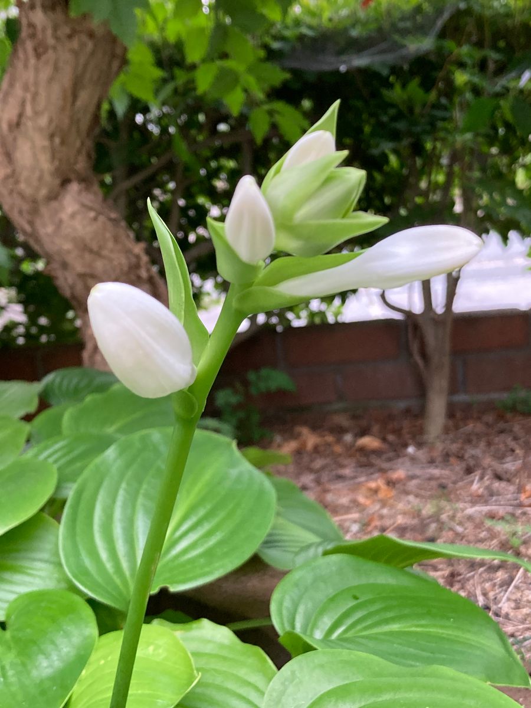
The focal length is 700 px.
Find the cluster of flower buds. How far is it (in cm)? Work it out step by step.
Position in the image: (247, 246)
Edges: (97, 340), (465, 229)
Apparent size = sqrt((465 - 97)^2 + (340 - 229)^2) = 384 px
Physical size ≈ 13.5 cm
Distance = focal length * physical size / apparent size = 700 * 13.5 / 384 = 24.6 cm
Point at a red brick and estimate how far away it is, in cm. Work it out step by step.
Position in the image: (341, 343)
Edges: (283, 348), (399, 338)
Apparent size = sqrt((399 - 283)^2 + (348 - 338)^2) = 116 px
Physical size ≈ 18.5 cm
Distance = focal length * physical size / apparent size = 700 * 18.5 / 116 = 111.6 cm
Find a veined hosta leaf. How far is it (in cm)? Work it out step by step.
Position in the image: (196, 520)
Edges: (60, 541), (270, 486)
Apparent size = sqrt((270 - 60)^2 + (541 - 486)^2) = 217 px
Physical size ≈ 13.8 cm
Distance = focal length * physical size / apparent size = 700 * 13.8 / 217 = 44.5 cm
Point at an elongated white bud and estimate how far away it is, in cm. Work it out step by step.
Position in the image: (393, 262)
Edges: (282, 291), (481, 239)
Apparent size = sqrt((481 - 282)^2 + (291 - 239)^2) = 206 px
Physical size ≈ 7.2 cm
Distance = focal length * physical size / apparent size = 700 * 7.2 / 206 = 24.5 cm
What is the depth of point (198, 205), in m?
1.113
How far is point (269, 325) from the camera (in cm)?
112.2
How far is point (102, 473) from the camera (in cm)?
46.3
